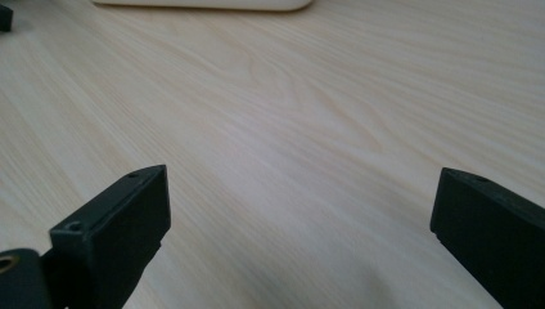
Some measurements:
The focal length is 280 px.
pixel (x=343, y=250) vs pixel (x=129, y=274) farther: pixel (x=343, y=250)
camera depth of pixel (x=13, y=113): 7.7in
pixel (x=343, y=250) to pixel (x=519, y=25) dist: 9.7in
estimated depth of pixel (x=142, y=224): 2.9in
pixel (x=386, y=159) z-depth: 6.3in
pixel (x=18, y=169) observed depth: 6.6in
sensor-to-pixel (x=519, y=25) distance: 9.0in
distance between pixel (x=142, y=224) and pixel (x=18, y=169): 5.9in
